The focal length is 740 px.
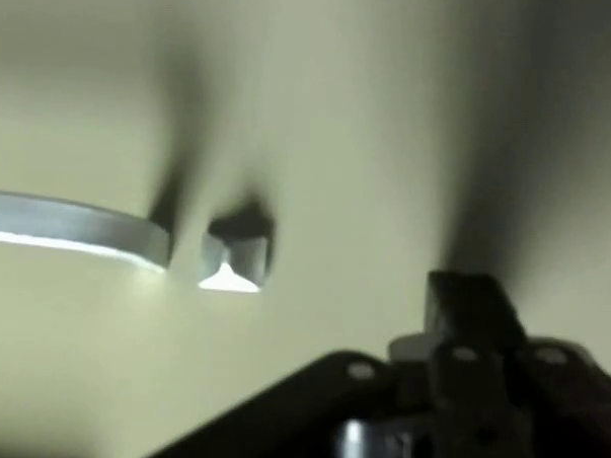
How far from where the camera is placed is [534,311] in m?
0.174

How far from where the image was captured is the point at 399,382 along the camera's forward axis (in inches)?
4.93

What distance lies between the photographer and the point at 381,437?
0.392 feet

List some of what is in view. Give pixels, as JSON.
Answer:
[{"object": "lock knob", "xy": [233, 257]}]

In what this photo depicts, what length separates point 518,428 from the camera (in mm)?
98

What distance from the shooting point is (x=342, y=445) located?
0.115 m

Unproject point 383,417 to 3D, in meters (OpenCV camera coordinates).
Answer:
(0.013, 0.030, 0.118)

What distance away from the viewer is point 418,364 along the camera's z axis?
13.1cm

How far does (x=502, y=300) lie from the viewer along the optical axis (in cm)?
14.9

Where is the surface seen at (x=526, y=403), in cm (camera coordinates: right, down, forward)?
(3.5, 2.8, 11.7)

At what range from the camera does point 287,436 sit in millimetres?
102
